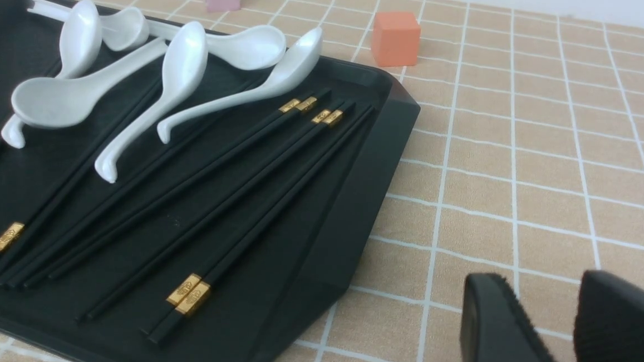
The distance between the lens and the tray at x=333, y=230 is 0.291 metres.
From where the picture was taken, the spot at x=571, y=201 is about 0.343 metres away.
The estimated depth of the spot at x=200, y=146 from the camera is 0.378 metres.
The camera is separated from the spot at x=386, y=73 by 0.441 metres.
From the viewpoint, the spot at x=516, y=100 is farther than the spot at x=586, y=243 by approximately 0.126 metres.
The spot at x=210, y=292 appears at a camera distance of 0.280 metres.
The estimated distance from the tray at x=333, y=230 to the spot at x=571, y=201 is 0.173 metres.
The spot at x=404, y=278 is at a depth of 0.292 metres.
